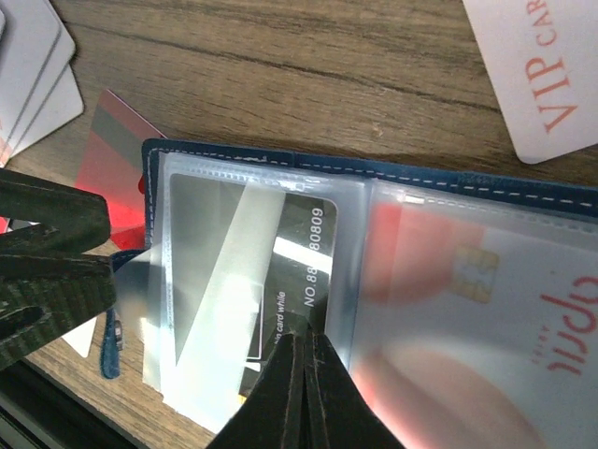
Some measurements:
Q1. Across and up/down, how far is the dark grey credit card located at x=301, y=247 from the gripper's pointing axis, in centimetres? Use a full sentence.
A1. To line the gripper up with the dark grey credit card located at x=301, y=247 in its own frame, it should move 0.1 cm to the left and 2.6 cm up.

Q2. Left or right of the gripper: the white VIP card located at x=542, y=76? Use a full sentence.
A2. The lateral correction needed for the white VIP card located at x=542, y=76 is to the right.

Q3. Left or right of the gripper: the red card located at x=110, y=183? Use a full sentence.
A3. The lateral correction needed for the red card located at x=110, y=183 is to the left.

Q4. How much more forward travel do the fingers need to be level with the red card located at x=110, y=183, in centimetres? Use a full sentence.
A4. The gripper's remaining advance to be level with the red card located at x=110, y=183 is 6.4 cm.

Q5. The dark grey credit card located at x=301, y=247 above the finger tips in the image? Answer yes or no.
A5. Yes.

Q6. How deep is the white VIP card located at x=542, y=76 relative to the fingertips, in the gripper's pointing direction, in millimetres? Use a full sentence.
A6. The gripper's remaining advance to be level with the white VIP card located at x=542, y=76 is 12 mm.

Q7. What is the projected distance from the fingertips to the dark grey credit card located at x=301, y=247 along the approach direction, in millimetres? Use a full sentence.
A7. The fingertips would draw even with the dark grey credit card located at x=301, y=247 after a forward move of 12 mm.

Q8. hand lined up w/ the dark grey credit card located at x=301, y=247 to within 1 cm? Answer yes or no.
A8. No

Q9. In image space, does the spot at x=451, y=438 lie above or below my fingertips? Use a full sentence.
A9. In the image, the spot at x=451, y=438 is below the fingertips.

